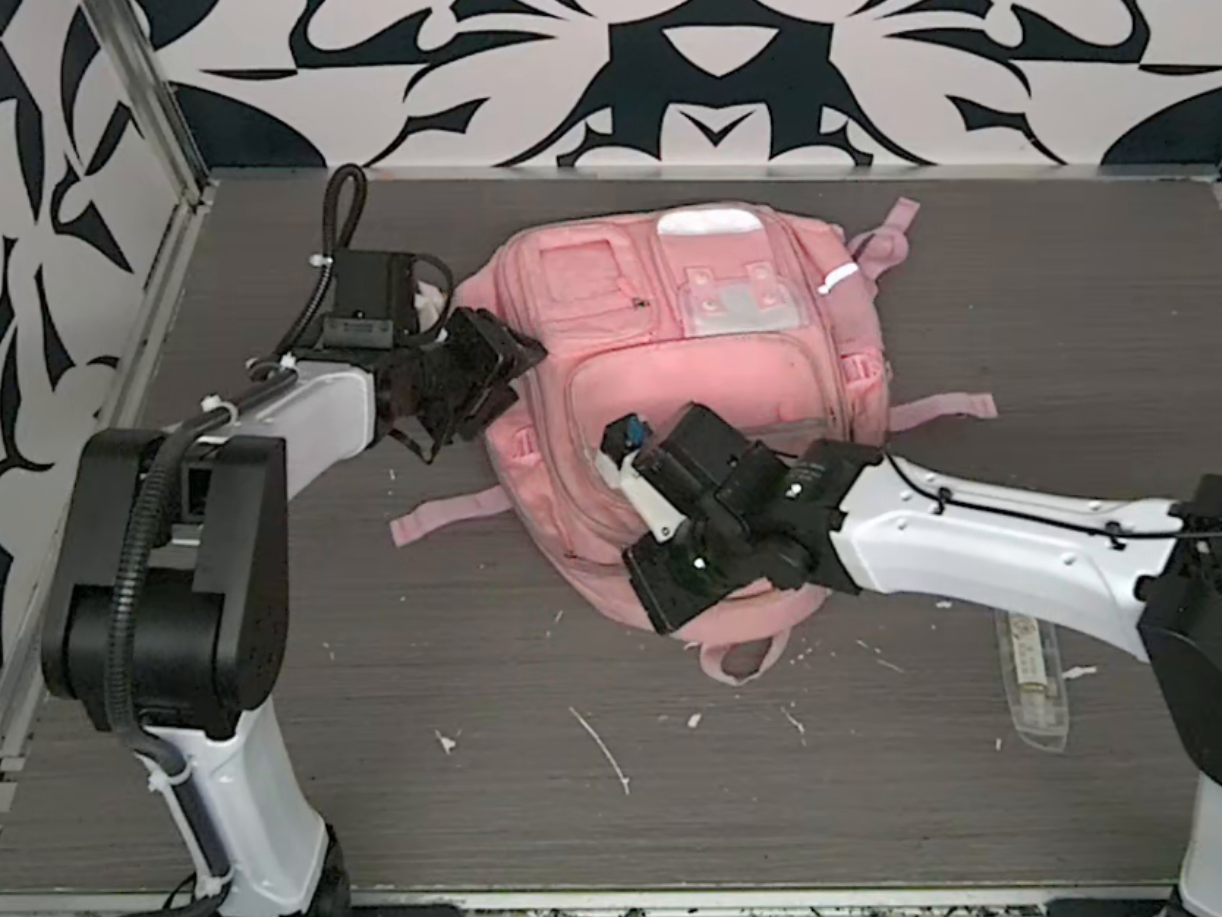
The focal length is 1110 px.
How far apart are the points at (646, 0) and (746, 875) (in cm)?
78.3
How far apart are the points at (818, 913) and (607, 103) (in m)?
0.81
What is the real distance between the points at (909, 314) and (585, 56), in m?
0.43
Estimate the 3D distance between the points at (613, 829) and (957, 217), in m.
0.72
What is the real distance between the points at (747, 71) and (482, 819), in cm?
75.8
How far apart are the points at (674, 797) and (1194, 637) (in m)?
0.48
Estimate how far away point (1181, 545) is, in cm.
50.4
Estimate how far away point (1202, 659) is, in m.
0.47
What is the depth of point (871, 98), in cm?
121.8
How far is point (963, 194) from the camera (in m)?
1.24
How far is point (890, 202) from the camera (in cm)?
120.9
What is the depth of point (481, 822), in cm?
81.9
